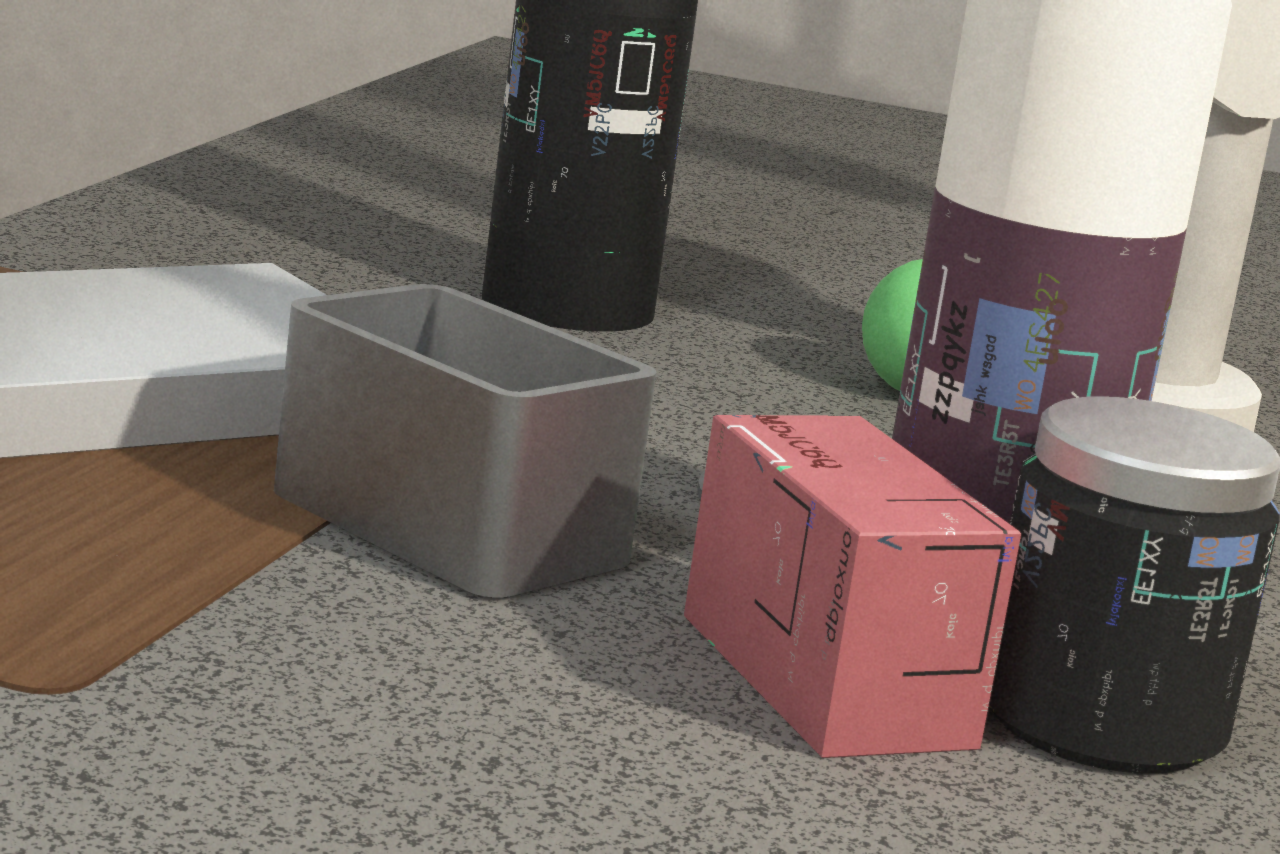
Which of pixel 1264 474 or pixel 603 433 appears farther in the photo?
pixel 603 433

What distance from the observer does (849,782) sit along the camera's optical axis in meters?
0.755

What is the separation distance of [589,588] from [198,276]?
0.302 meters

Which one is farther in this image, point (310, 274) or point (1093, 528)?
point (310, 274)

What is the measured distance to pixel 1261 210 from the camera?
5.743ft

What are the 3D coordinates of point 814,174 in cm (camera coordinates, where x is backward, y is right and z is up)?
(-166.0, 11.7, 17.0)

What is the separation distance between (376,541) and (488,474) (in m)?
0.067

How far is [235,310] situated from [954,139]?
350 mm

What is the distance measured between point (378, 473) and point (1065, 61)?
280 millimetres

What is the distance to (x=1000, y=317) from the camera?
0.835m

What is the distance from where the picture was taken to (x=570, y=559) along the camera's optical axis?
876 millimetres

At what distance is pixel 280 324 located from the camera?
1.037 m

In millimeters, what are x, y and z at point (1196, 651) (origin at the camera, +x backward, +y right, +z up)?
(-773, 175, -70)

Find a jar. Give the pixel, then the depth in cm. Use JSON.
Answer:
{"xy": [1135, 583], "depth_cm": 76.5}

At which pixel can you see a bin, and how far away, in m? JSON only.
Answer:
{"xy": [463, 437], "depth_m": 0.848}

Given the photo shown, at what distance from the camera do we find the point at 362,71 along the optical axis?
438.3 centimetres

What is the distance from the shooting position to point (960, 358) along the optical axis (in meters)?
0.846

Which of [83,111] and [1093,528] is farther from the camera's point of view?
[83,111]

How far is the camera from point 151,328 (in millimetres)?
1006
